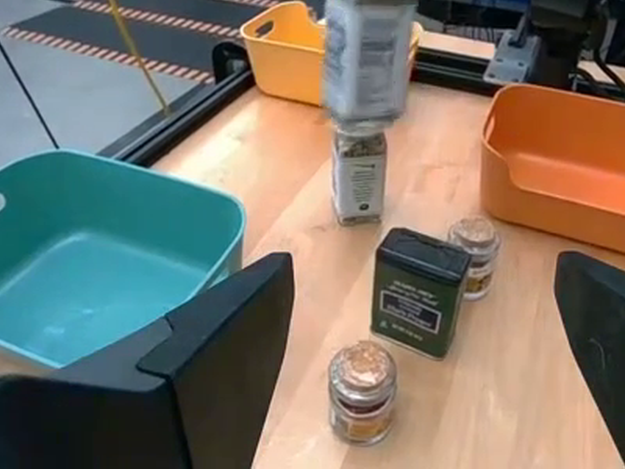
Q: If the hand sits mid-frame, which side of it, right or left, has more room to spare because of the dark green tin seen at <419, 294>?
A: Left
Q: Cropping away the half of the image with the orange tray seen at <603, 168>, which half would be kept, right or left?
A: Left
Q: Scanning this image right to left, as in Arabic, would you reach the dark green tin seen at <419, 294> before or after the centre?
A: Before
